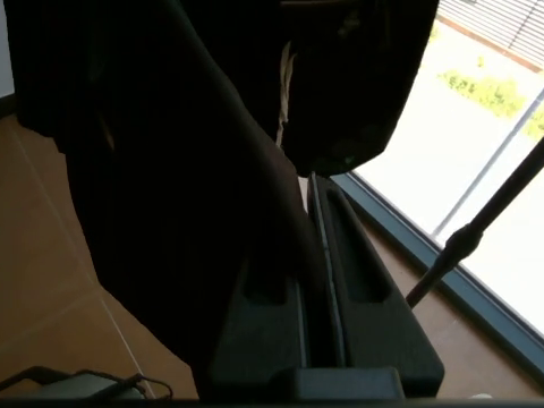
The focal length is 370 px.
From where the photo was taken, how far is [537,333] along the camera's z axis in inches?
47.94

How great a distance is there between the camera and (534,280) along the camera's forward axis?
3.974 ft

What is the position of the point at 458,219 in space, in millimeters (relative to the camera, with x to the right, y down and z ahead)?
(726, 59, 1403)

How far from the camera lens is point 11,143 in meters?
1.622

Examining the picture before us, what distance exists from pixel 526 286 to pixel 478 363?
1.027ft

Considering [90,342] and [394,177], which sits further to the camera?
[394,177]

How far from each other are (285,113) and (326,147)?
5.94 inches

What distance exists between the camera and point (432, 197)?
1.508 metres

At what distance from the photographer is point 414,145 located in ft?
4.939

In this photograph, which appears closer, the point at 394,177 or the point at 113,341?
the point at 113,341

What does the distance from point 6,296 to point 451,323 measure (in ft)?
5.043

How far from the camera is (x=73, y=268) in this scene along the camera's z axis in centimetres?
129.8

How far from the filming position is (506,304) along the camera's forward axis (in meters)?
1.276

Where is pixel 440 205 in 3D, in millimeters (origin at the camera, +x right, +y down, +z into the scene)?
(694, 6, 1487)

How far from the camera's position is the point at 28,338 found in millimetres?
1147

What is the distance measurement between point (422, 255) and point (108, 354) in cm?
115.4

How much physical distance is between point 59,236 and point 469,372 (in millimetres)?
1520

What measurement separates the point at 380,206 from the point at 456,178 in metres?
0.309

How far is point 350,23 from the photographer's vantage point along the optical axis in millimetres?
496

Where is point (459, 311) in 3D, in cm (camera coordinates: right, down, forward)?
(68.6, 38.9, 131.4)
